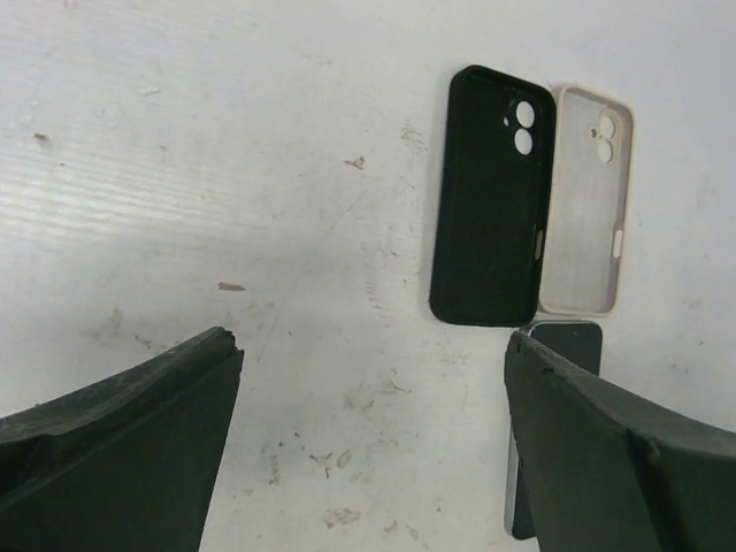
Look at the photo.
the phone at (572, 338) distance to camera: 0.334 m
the black case at (493, 207) length estimate: 0.152 m
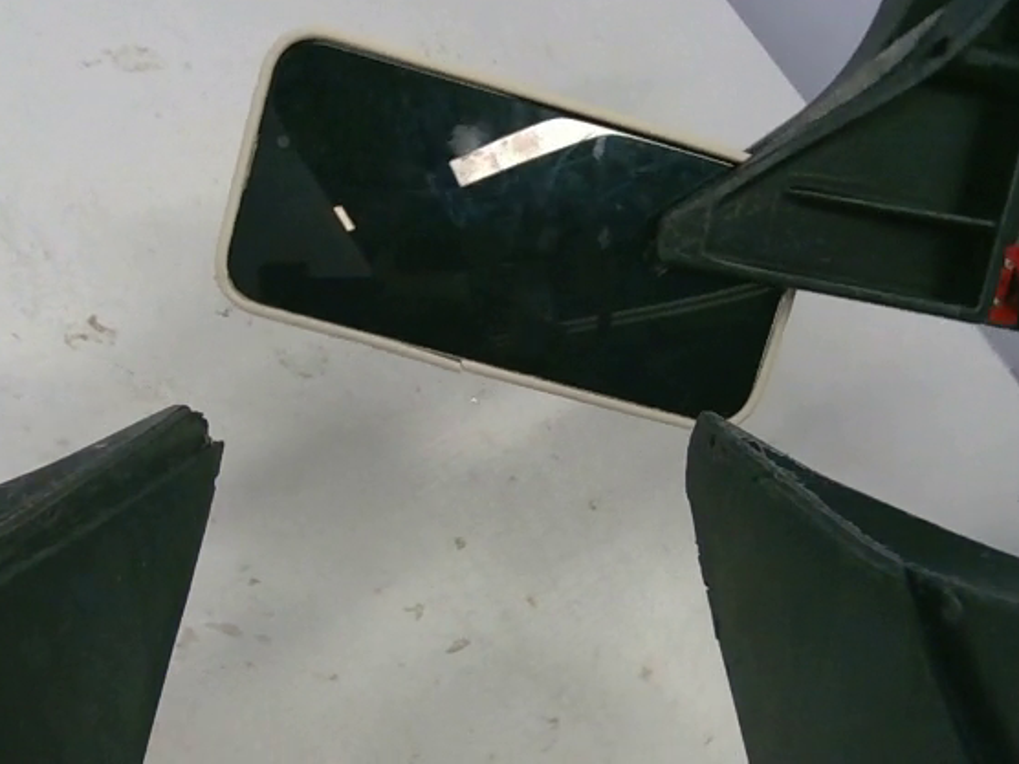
the phone distance to camera: 0.200 m
the phone length estimate: 0.146 m
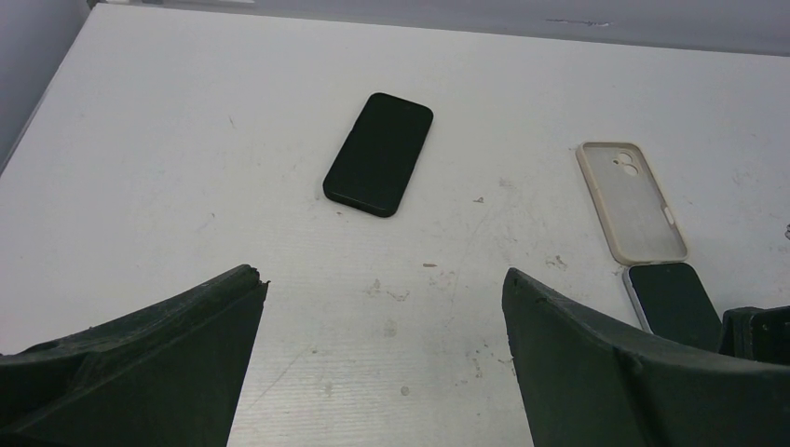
the beige case distance to camera: 0.416 m
